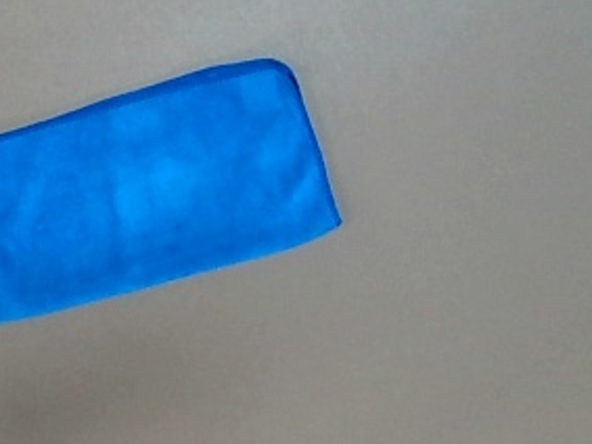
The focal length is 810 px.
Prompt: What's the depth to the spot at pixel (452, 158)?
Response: 26.2in

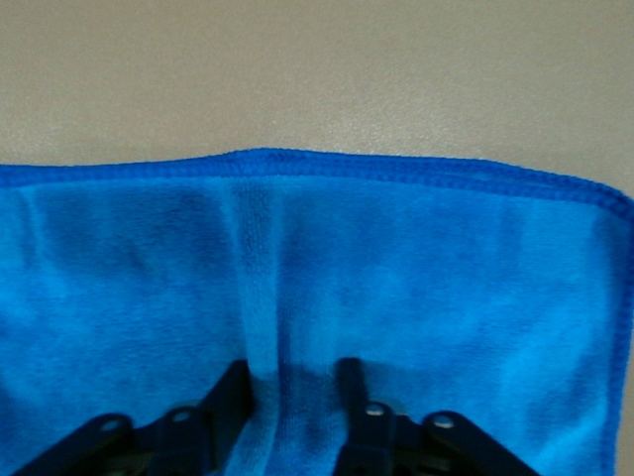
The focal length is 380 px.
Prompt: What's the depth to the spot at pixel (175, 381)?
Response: 6.0in

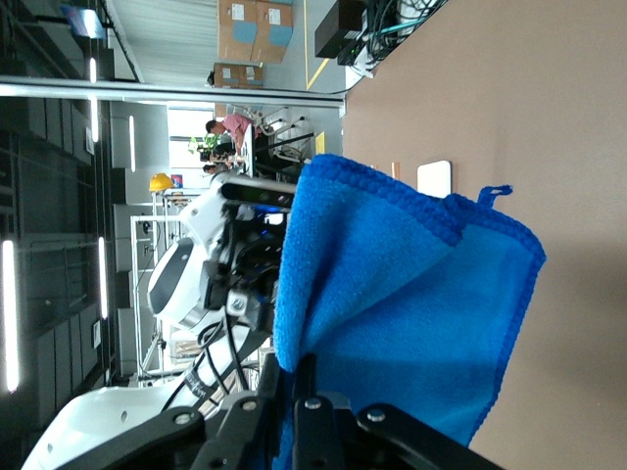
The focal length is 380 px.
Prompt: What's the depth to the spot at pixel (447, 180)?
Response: 30.0in

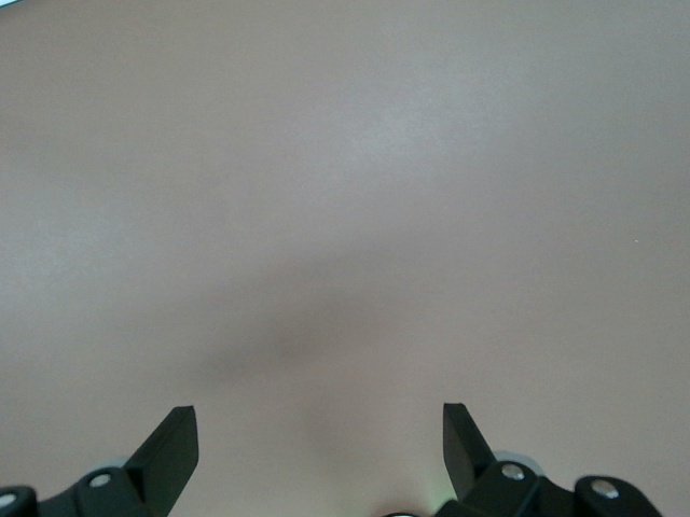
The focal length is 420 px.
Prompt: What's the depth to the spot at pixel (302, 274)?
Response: 25.4in

